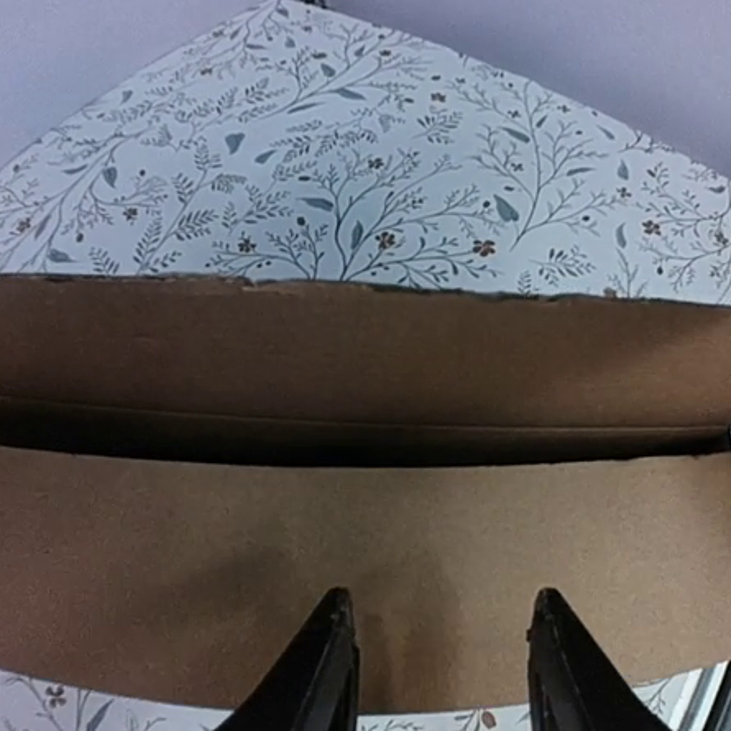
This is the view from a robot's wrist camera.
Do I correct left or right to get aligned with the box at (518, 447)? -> right
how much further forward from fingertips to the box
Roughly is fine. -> 63 mm
